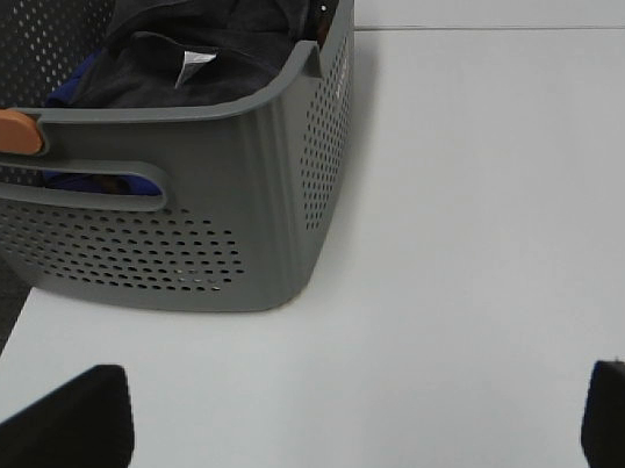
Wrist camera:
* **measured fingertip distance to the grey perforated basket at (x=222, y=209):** 23.5 centimeters.
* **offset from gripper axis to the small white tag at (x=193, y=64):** Left by 12.4 centimeters / up by 5.1 centimeters.
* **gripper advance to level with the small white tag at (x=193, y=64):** 37.2 centimeters.
